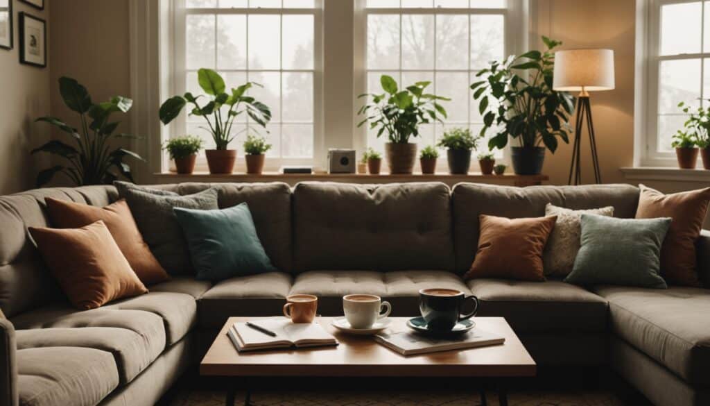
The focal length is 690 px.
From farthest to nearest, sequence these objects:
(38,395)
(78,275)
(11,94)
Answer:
(11,94)
(78,275)
(38,395)

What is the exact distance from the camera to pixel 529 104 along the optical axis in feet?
15.2

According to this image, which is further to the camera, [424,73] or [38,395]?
[424,73]

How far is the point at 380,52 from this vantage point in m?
5.01

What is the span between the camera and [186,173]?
4684 millimetres

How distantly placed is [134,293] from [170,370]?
0.41 metres

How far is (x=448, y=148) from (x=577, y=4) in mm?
1343

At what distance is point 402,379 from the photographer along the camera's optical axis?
124 inches

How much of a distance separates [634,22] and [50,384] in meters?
4.33

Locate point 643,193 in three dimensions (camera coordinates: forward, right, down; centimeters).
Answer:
(358, 149, -5)

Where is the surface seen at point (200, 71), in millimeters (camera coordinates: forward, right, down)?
(4598, -1029, -875)

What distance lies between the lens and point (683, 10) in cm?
475

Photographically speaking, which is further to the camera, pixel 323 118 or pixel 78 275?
pixel 323 118

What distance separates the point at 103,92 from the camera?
4789 mm

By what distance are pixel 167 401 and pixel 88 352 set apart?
34.4 inches

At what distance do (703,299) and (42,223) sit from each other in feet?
9.05

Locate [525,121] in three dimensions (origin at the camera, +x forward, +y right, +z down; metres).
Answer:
(4.79, 1.18, -0.57)

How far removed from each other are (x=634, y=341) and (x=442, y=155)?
253cm

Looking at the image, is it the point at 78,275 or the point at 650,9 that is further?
the point at 650,9

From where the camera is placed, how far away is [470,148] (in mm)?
4711

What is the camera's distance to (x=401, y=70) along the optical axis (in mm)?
5004

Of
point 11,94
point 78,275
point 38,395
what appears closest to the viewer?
point 38,395

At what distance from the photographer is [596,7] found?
478cm
